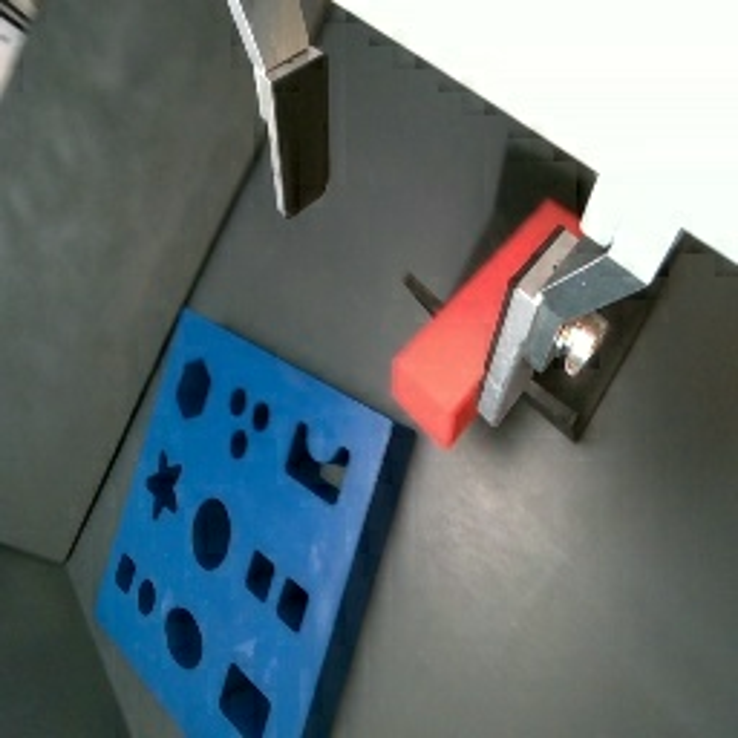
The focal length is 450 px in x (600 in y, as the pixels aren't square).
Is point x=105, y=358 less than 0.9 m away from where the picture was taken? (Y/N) Y
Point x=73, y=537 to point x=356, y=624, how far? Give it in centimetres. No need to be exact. Approximately 37 cm
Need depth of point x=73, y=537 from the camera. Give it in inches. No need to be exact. Approximately 20 in
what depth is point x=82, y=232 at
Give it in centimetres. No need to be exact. Approximately 45 cm
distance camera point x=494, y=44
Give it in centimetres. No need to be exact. Approximately 7 cm
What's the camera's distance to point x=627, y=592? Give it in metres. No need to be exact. Approximately 0.27 m
